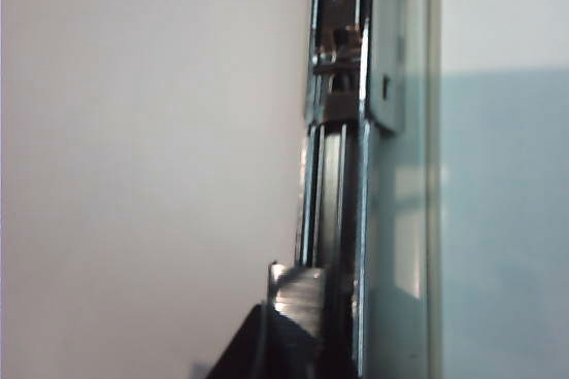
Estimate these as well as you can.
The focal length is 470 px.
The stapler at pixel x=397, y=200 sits 5 cm from the gripper's fingertips.
